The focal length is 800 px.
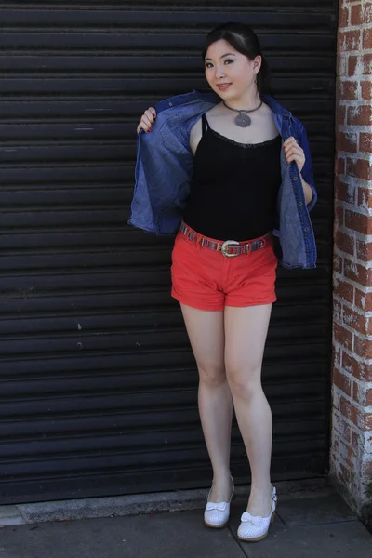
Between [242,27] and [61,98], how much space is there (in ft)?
3.03

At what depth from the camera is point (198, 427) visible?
158 inches

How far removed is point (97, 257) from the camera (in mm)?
3791

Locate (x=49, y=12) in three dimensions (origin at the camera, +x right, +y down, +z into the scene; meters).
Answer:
(-0.61, -1.19, 3.58)

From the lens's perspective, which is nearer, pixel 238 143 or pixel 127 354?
pixel 238 143

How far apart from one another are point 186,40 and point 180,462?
6.74 ft

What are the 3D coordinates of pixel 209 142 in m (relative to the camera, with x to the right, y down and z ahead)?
(0.10, -0.56, 3.26)

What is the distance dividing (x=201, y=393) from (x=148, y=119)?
1243 mm

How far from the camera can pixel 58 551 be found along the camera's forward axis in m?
3.51

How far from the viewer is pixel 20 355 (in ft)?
12.6

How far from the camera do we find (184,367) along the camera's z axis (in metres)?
3.95

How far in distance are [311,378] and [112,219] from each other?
1289mm

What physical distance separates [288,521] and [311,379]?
0.71 meters

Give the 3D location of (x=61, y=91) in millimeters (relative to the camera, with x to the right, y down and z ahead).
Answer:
(-565, -853, 3637)

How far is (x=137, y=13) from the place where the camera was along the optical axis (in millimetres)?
3627

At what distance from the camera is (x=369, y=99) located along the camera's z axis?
3.43 metres

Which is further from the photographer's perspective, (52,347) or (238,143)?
(52,347)

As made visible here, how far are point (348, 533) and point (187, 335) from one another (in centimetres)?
118

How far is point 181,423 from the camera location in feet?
13.1

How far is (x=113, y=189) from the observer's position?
3758 mm
